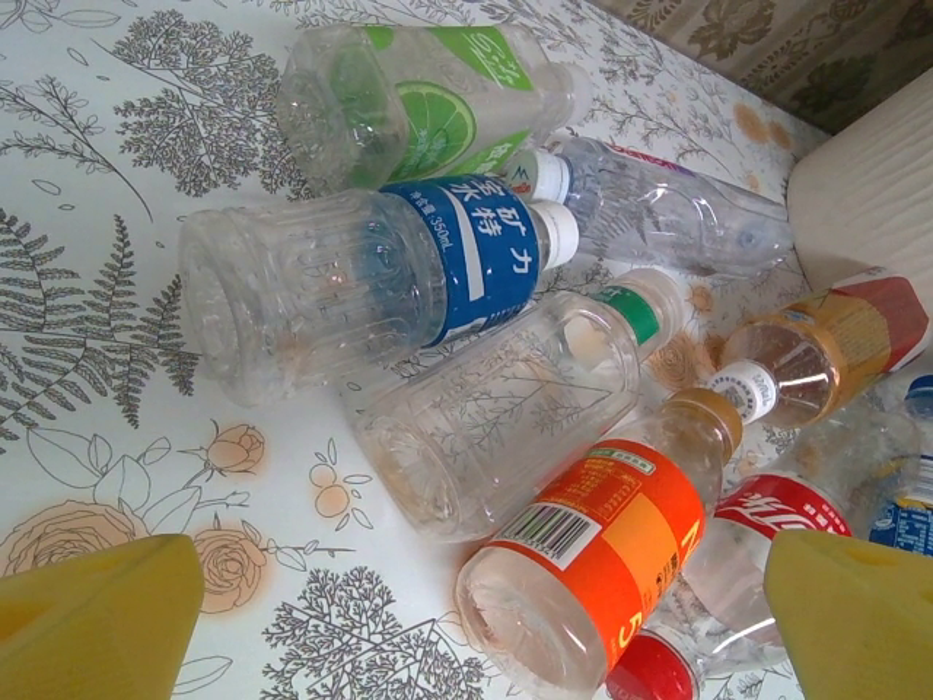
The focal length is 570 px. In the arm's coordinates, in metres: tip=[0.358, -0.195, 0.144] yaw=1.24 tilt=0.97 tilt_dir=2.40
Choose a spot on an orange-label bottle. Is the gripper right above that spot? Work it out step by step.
Orange-label bottle: pixel (613, 540)
Spot straight below the gripper: (297, 580)
Error right in the picture ≈ 0.090 m
Error up in the picture ≈ 0.011 m
Picture right, in the arm's axes = (cos(yaw), sin(yaw)) = (cos(1.24), sin(1.24)) = (0.325, 0.946)
Picture up, in the arm's axes = (-sin(yaw), cos(yaw)) = (-0.946, 0.325)
Move = error right * picture right + error up * picture up = 0.090 * (0.325, 0.946) + 0.011 * (-0.946, 0.325) = (0.019, 0.089) m
New position = tip + move = (0.358, -0.195) + (0.019, 0.089) = (0.377, -0.106) m
Distance to move = sqrt(0.019^2 + 0.089^2) = 0.091 m
Lined up (within 0.02 m)? 0.091 >= 0.02, so no
